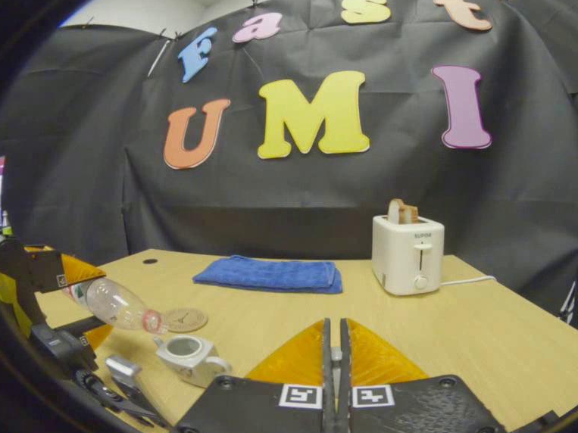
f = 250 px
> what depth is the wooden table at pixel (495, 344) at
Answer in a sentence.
It's about 20.9 centimetres away.
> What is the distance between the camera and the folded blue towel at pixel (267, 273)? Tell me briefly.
Estimated at 58.1 centimetres.
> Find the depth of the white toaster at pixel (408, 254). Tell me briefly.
Roughly 42.0 centimetres.
